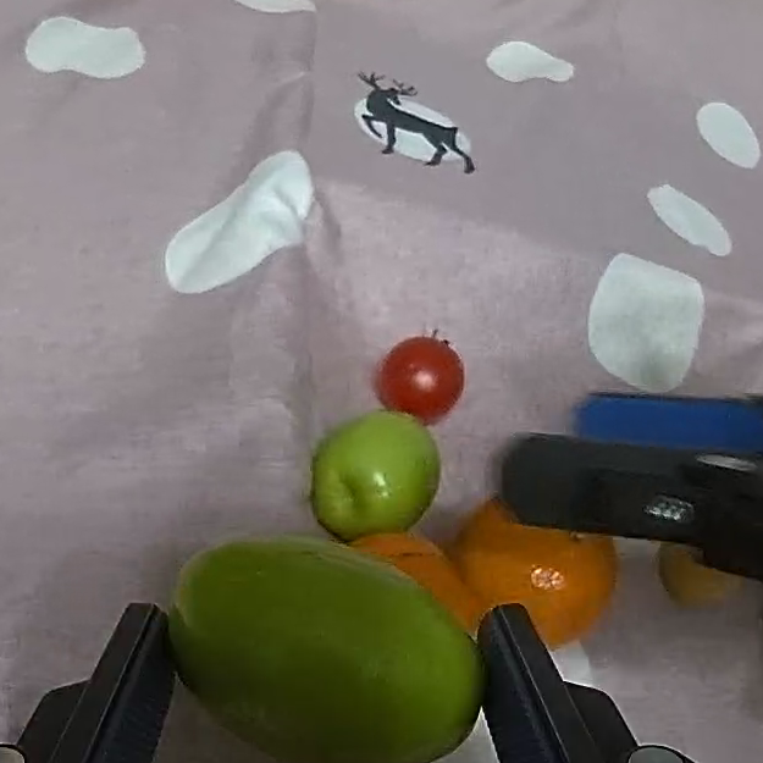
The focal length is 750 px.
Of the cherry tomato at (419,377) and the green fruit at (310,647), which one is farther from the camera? The cherry tomato
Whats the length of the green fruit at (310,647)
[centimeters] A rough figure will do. Around 5 cm
